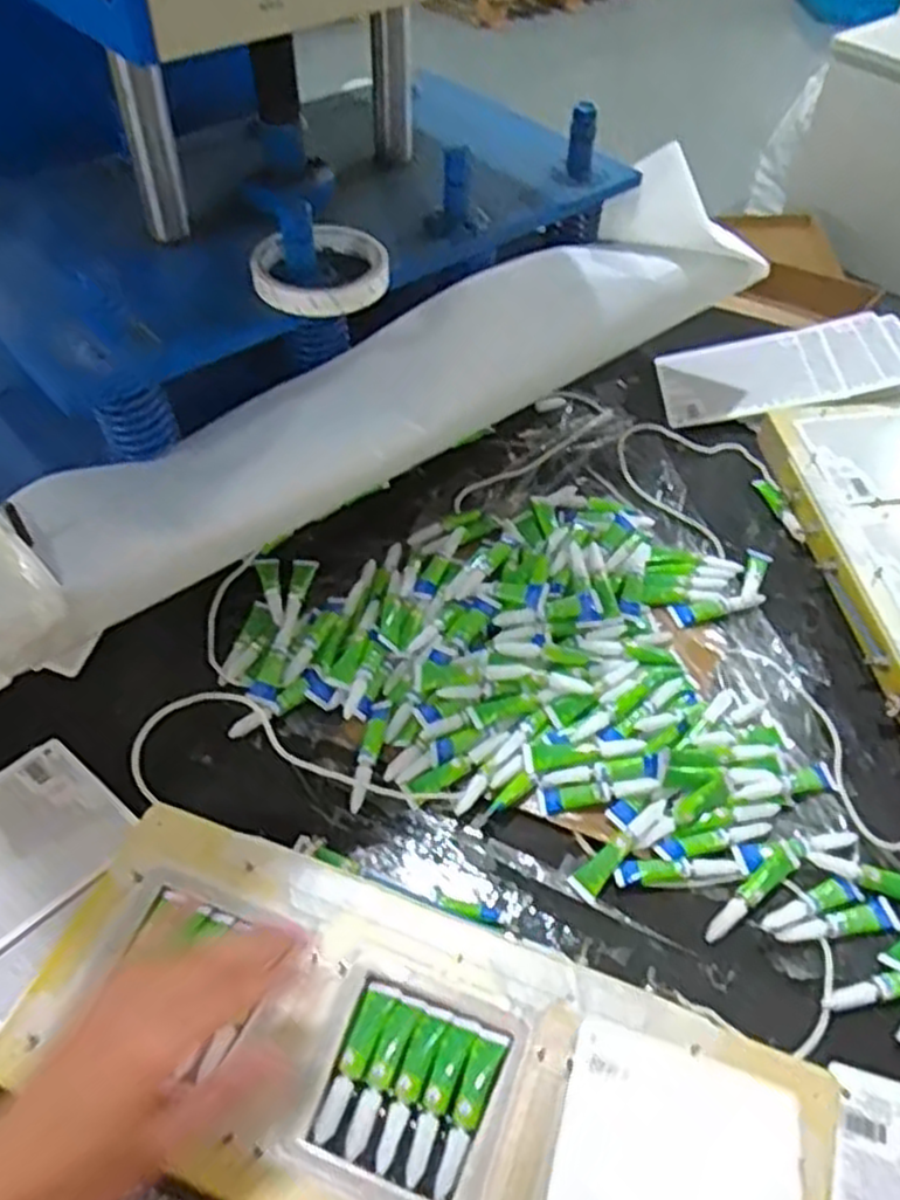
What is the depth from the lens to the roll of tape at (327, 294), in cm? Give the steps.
Edges: (250, 271), (390, 271)
True size parallel to the image plane ≈ 9.4 cm
Apparent size = 390 - 250 = 140 px
Focal length ≈ 870 px
Depth = focal length · true size / apparent size = 870 · 9.4 / 140 = 58.4 cm
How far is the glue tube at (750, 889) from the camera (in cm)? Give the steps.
Edges: (704, 940), (797, 846)
True size parallel to the image plane ≈ 8.5 cm
Apparent size = √((797 - 704)² + (940 - 846)²) = 132 px
Depth = focal length · true size / apparent size = 870 · 8.5 / 132 = 56.0 cm
